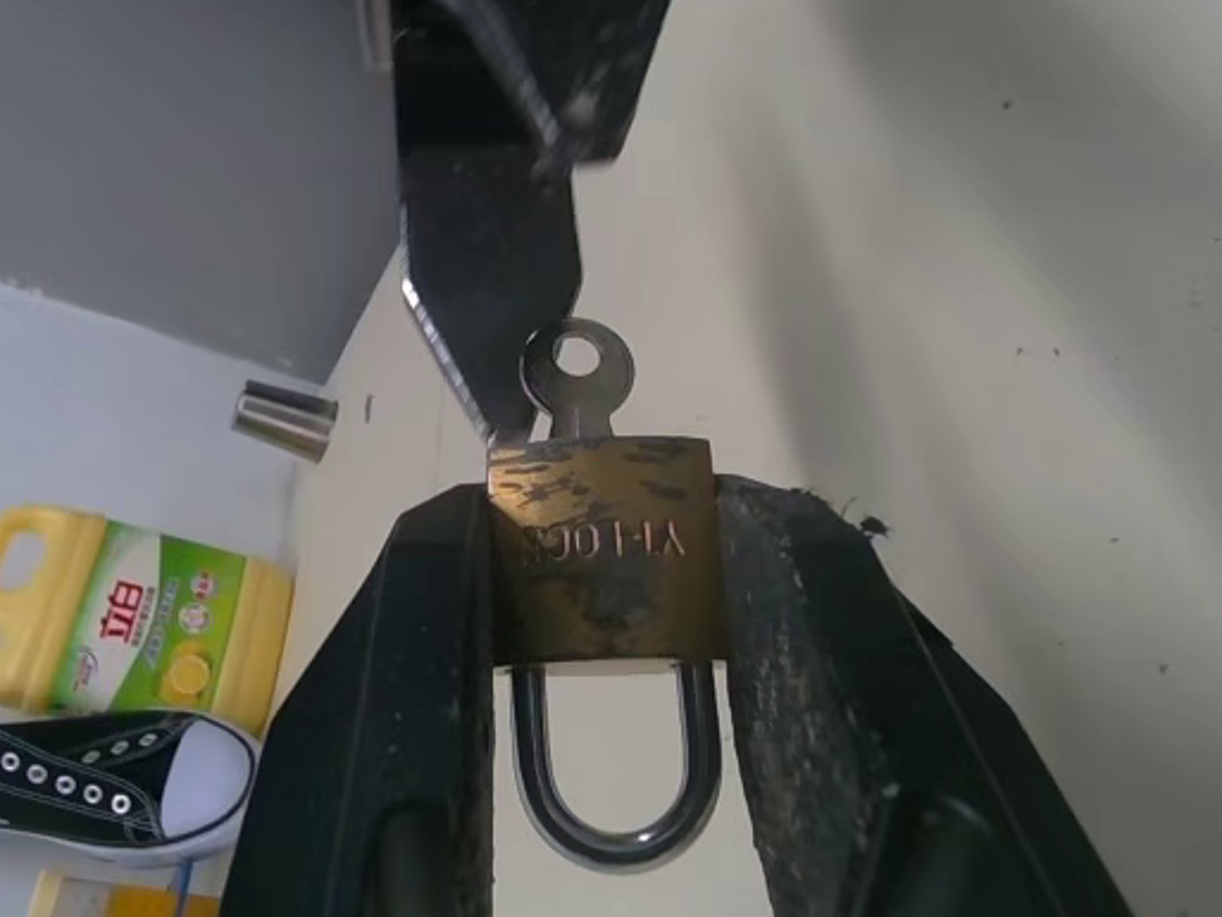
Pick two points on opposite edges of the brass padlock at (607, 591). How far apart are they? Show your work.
Real size ~ 6.3 cm
Edges: (600, 324), (616, 864)
Size in pixels = sqrt((616 - 600)**2 + (864 - 324)**2) = 540 px
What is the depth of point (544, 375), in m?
0.120
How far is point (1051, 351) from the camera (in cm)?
15.2
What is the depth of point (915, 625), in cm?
6.8
